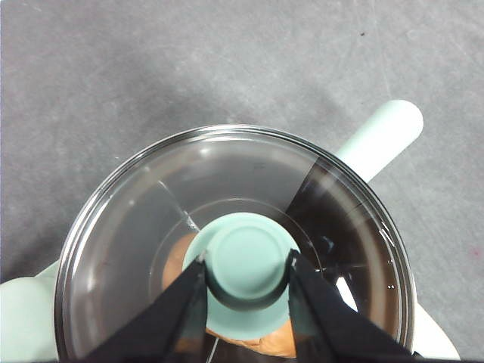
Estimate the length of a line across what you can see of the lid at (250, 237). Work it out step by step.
Physical span ≈ 15.4 cm
Edge pixels: (65, 244), (397, 233)
Apparent span = √((397 - 65)² + (244 - 233)²) = 332 px
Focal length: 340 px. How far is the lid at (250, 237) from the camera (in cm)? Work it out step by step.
Depth = focal length · physical span / apparent span = 340 · 15.4 / 332 = 15.8 cm
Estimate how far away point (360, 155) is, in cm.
21.8
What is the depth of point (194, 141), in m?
0.179
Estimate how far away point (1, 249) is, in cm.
30.1
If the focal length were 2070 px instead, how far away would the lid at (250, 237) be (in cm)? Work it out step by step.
Depth = focal length · physical span / apparent span = 2070 · 15.4 / 332 = 96.0 cm
